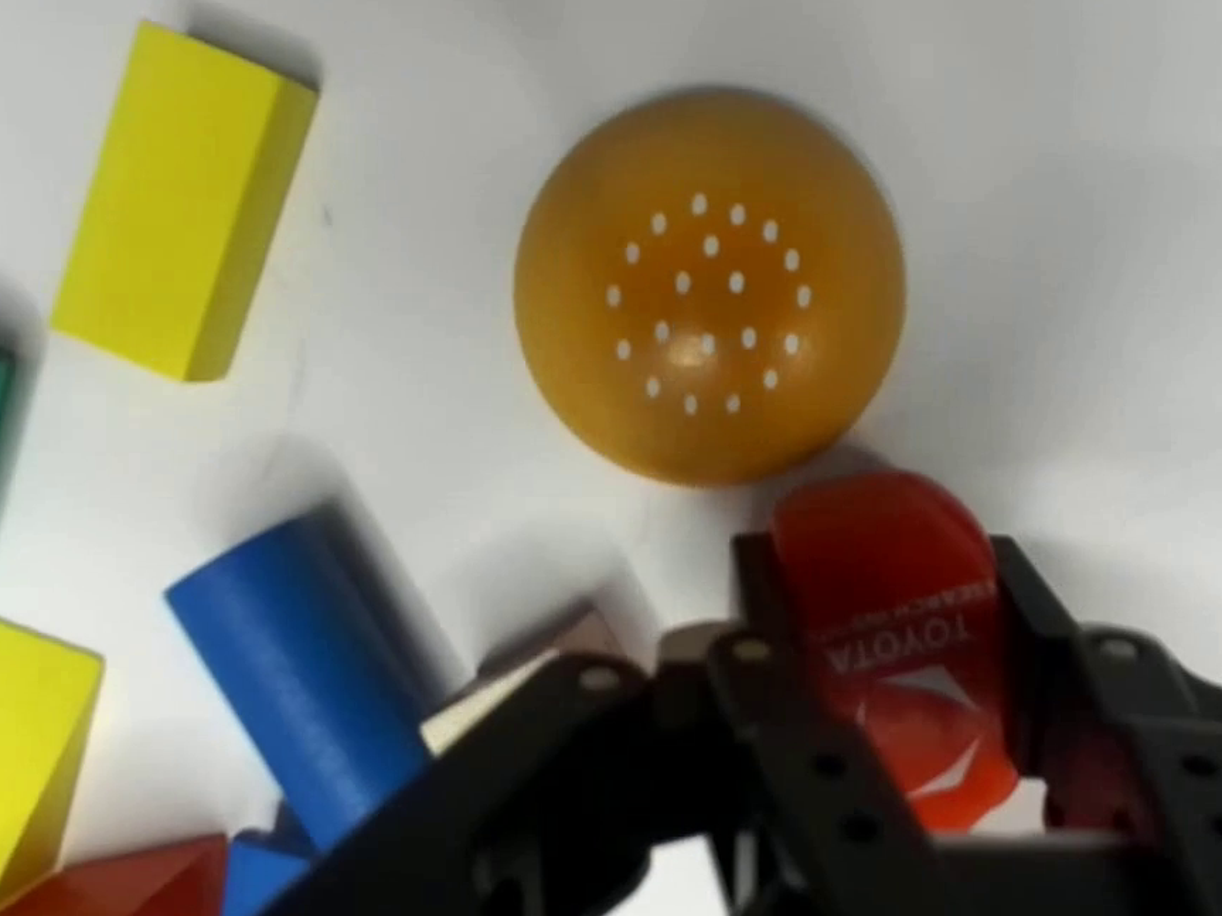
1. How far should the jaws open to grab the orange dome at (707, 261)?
Approximately 67 mm
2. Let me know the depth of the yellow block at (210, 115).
Approximately 178 mm
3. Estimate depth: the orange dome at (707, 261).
Approximately 169 mm
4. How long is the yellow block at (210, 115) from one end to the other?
Approximately 56 mm
